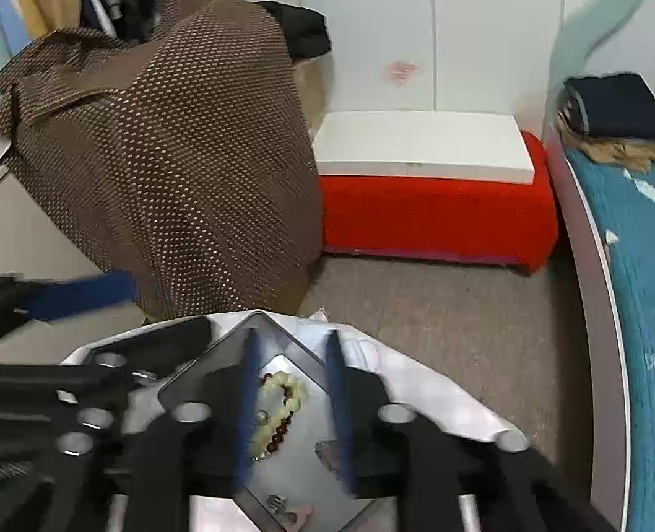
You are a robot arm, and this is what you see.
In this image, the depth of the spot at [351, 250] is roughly 121.0 centimetres.
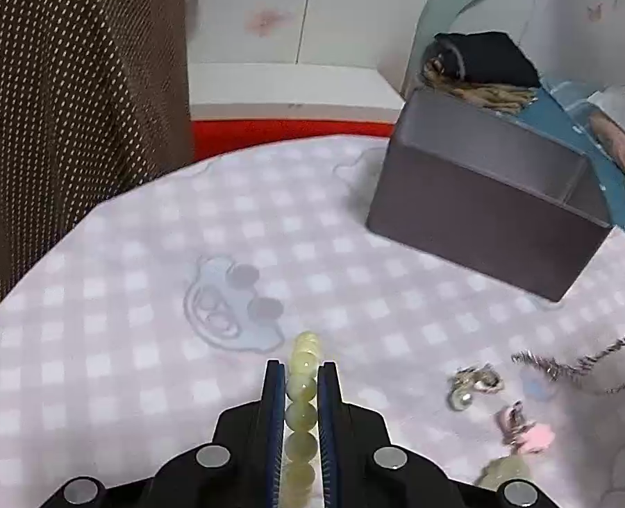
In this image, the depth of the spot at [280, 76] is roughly 116.8 centimetres.
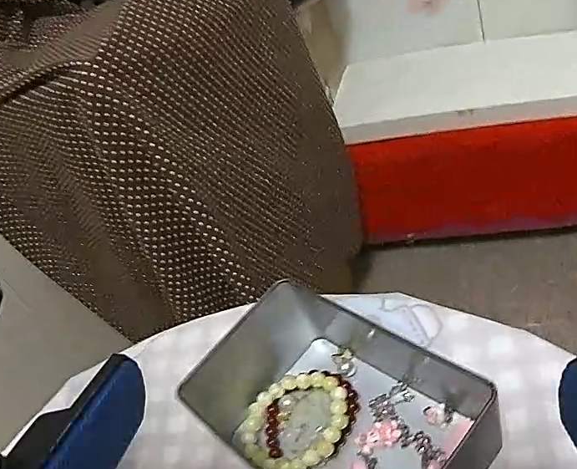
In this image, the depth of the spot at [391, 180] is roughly 109.5 centimetres.
